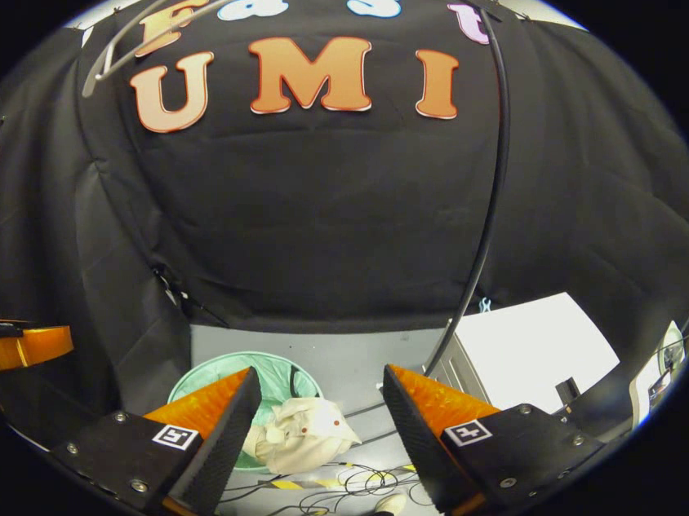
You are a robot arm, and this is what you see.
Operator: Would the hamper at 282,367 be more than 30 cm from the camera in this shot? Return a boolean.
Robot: True
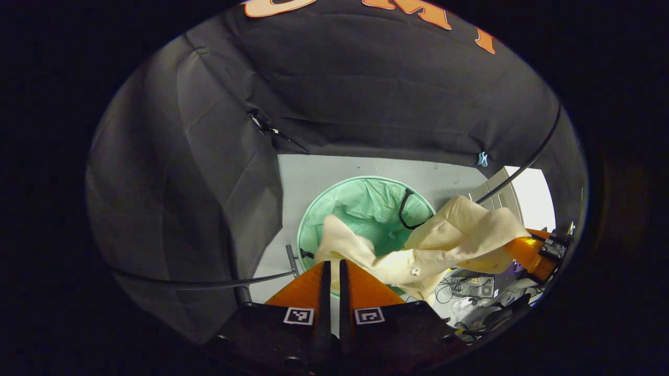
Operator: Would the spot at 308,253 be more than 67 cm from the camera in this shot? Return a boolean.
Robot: False
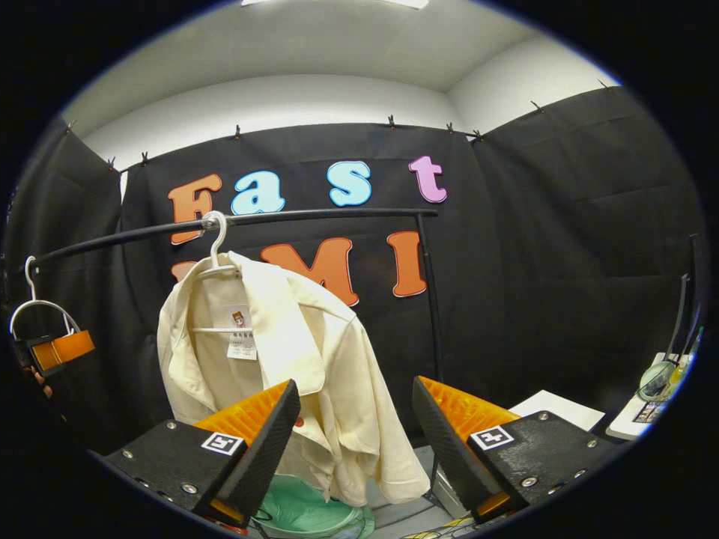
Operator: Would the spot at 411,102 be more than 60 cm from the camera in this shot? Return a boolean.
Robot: True
